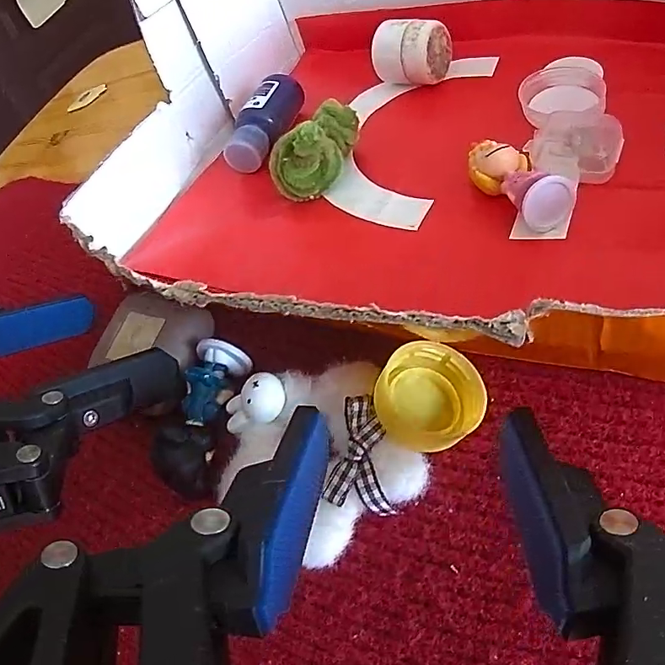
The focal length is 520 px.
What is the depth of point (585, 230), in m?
0.173
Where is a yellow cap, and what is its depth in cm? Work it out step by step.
Position in the image: (430, 396)
Endpoints: (395, 350), (459, 440)
Size in the image = √((459 − 395)² + (440 − 350)²) = 110 px
Actual size ≈ 3.1 cm
Depth = focal length × actual size / size in the image = 520 × 3.1 / 110 = 14.7 cm
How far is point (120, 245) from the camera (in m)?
0.223
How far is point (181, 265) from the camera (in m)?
0.210
